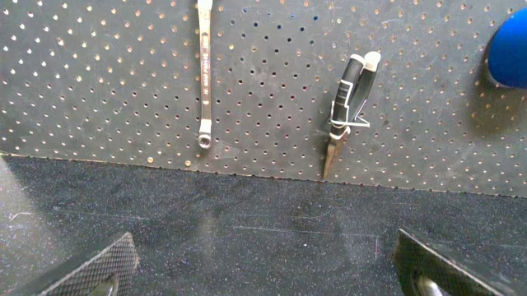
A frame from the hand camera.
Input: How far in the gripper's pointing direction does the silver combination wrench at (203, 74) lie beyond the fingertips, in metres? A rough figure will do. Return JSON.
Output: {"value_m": 0.25}
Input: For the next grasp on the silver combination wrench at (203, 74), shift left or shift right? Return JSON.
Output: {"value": "left"}
